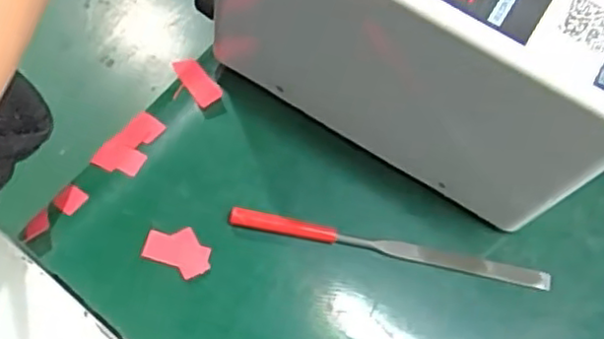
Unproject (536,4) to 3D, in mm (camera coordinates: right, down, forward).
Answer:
(97, -68, 288)

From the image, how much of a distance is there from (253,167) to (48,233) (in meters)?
0.124

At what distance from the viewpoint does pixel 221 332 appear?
14.93 inches

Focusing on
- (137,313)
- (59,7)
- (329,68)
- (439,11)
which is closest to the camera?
(439,11)

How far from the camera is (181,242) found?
0.387m

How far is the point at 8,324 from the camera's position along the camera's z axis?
14.25 inches

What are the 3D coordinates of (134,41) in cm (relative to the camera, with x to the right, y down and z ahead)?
(-32.3, -24.6, 131.3)

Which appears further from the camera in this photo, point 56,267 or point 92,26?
point 92,26

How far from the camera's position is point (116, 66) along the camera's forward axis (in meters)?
1.279

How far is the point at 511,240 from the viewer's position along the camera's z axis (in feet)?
1.357

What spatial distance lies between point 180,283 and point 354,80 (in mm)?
174

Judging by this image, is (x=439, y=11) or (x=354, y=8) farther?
(x=354, y=8)

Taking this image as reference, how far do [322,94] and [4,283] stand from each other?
0.769 ft

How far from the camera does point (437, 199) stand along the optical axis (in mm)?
412

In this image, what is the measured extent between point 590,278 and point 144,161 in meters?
0.270

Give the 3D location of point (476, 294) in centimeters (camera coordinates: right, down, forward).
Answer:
(9.9, 7.1, 39.7)

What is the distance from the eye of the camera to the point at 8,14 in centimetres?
15.3

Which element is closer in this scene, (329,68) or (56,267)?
(56,267)

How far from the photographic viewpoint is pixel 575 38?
11.27 inches

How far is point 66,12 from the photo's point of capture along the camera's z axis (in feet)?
4.281

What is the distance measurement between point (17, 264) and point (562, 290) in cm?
30.7

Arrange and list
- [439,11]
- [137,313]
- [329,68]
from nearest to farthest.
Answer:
1. [439,11]
2. [137,313]
3. [329,68]

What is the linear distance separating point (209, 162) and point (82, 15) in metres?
1.024
